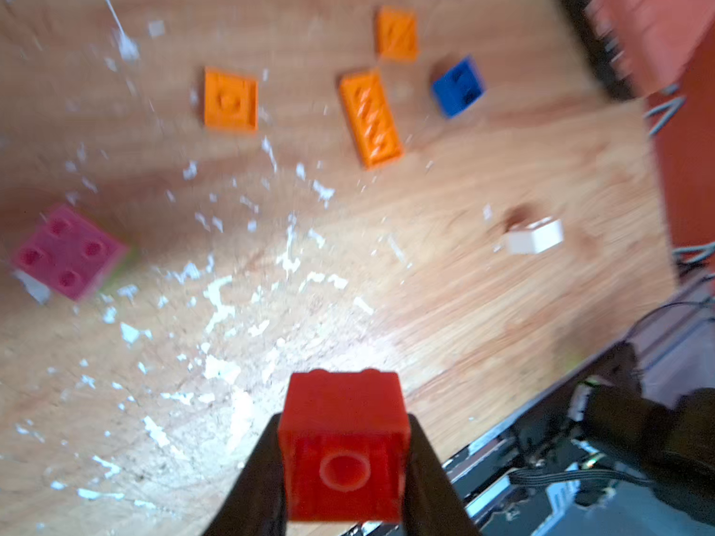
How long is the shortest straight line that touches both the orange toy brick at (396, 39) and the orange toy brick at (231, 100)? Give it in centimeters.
About 10.5 cm.
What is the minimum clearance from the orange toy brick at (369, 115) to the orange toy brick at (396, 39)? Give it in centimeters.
About 2.2 cm.
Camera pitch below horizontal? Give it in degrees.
About 65°.
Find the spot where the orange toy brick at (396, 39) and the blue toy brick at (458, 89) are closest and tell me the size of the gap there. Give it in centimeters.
About 2.5 cm.
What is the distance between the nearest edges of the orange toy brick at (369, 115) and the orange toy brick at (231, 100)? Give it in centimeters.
About 6.1 cm.
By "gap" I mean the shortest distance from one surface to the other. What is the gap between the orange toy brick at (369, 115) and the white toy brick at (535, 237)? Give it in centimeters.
About 13.2 cm.
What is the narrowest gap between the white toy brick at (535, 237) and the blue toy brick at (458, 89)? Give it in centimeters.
About 11.2 cm.
